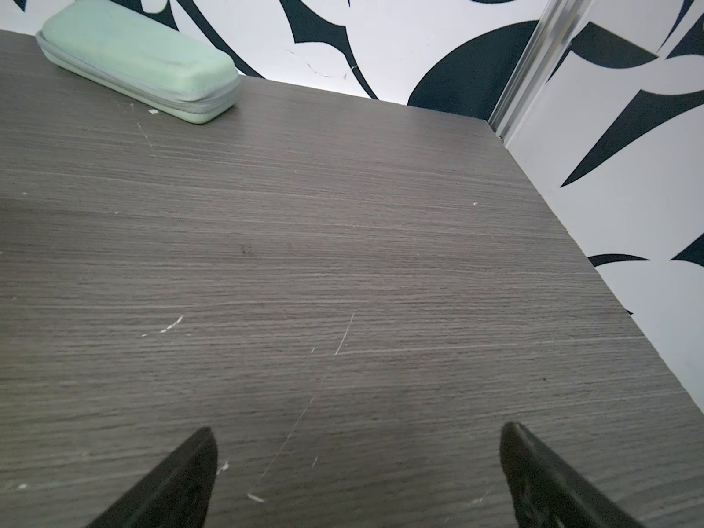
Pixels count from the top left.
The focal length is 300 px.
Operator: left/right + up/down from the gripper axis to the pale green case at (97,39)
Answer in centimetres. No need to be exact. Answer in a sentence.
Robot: You'd move 22 cm left and 13 cm up.
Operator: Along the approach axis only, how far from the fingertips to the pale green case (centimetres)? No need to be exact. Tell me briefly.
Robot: Around 24 cm forward.
